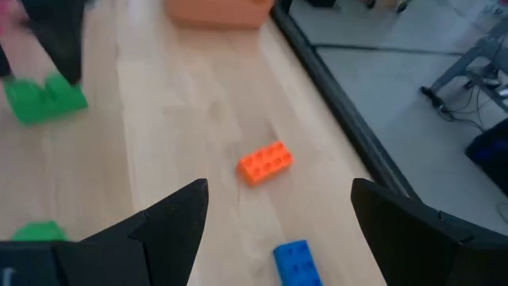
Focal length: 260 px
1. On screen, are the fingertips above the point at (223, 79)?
No.
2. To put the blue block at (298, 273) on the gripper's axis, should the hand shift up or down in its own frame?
Down.
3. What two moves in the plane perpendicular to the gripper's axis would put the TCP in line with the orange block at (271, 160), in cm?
Right: 0.7 cm, down: 6.6 cm.
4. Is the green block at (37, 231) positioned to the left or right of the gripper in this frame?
Left.
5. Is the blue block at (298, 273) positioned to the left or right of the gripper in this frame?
Right.
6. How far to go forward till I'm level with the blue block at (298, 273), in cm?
8.0 cm.
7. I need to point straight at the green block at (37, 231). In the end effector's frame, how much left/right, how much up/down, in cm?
Left: 16.8 cm, down: 6.8 cm.
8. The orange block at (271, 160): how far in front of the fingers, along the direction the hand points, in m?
0.176 m.
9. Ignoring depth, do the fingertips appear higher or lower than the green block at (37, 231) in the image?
Higher.
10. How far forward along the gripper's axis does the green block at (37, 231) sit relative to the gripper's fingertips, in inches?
2.1 in.
